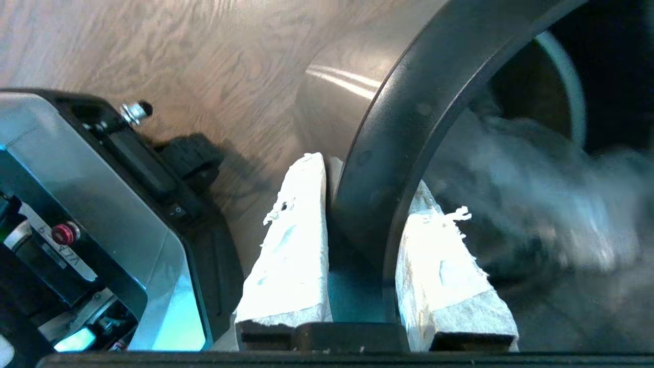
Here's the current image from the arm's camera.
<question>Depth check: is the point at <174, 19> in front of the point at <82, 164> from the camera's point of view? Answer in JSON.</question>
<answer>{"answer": false}</answer>
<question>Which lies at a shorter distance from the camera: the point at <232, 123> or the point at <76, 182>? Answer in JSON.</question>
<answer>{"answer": "point at <76, 182>"}</answer>
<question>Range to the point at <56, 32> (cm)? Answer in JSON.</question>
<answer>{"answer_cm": 60.5}</answer>
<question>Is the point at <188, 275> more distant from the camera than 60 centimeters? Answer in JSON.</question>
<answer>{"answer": false}</answer>
